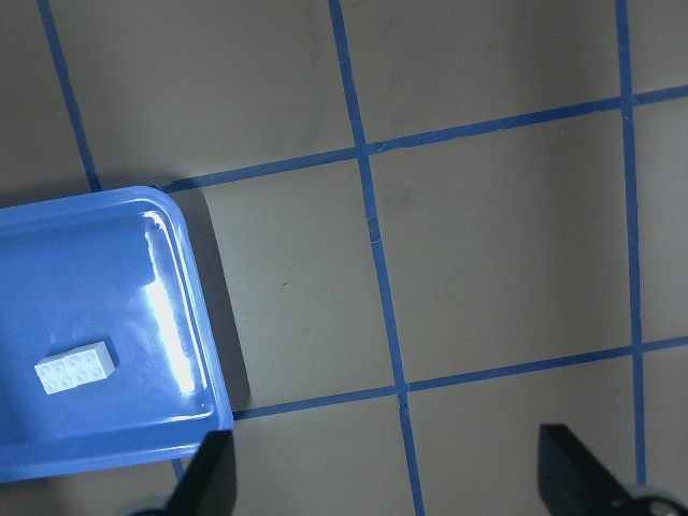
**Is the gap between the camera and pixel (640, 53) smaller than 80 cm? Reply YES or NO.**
YES

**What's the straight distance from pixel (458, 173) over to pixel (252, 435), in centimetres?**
approximately 33.6 cm

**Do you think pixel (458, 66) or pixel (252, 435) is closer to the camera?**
pixel (458, 66)

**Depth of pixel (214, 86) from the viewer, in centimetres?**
approximately 43.7 cm

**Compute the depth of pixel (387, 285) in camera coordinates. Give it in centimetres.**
approximately 48.1 cm

